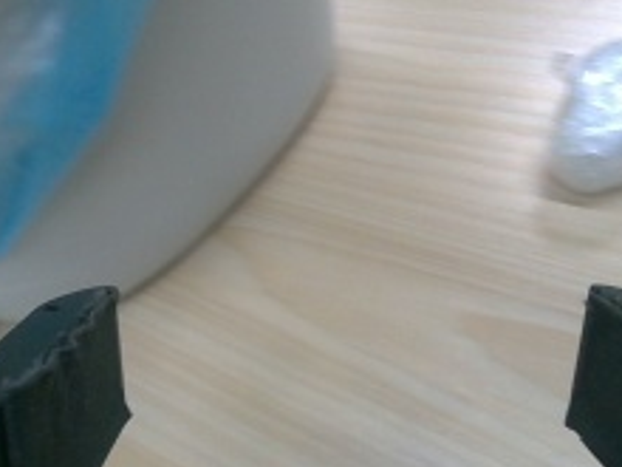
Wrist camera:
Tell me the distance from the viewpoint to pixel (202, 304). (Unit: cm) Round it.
18

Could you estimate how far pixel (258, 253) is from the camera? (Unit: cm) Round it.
19

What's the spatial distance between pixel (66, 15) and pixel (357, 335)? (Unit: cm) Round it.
10

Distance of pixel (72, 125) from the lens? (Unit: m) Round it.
0.13

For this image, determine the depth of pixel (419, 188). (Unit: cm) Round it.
19

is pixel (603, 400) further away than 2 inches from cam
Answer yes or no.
yes

